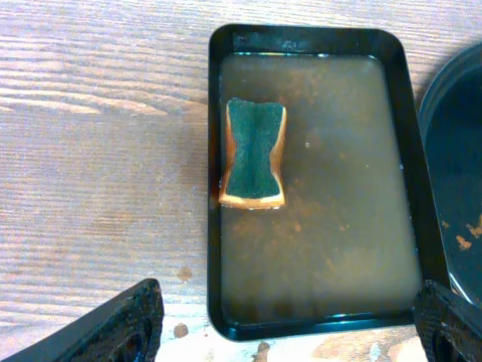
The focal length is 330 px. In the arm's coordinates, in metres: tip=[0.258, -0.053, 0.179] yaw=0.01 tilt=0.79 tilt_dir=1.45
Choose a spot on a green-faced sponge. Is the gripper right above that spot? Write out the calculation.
Green-faced sponge: pixel (257, 120)
Spot straight below the gripper: (258, 293)
Gap right in the picture ≈ -0.008 m
Gap up in the picture ≈ 0.141 m
Picture right, in the arm's axes = (cos(yaw), sin(yaw)) = (cos(0.01), sin(0.01)) = (1.000, 0.010)
Picture up, in the arm's axes = (-sin(yaw), cos(yaw)) = (-0.010, 1.000)
Move = gap right × picture right + gap up × picture up = -0.008 × (1.000, 0.010) + 0.141 × (-0.010, 1.000) = (-0.009, 0.141) m
Target = tip + move = (0.258, -0.053) + (-0.009, 0.141) = (0.249, 0.088) m
Distance to move = √((-0.009)² + 0.141²) = 0.141 m
Lined up (within 0.02 m)? 0.141 ≥ 0.02, so no
